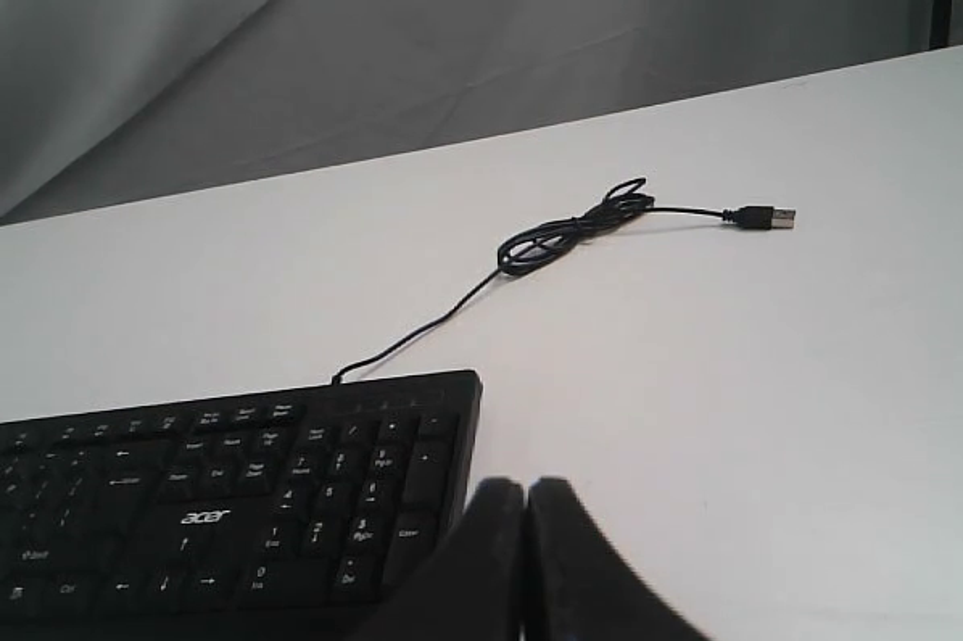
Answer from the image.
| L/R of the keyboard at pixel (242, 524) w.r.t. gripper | left |
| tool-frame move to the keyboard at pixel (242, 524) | left: 0.114 m, down: 0.112 m, forward: 0.192 m |
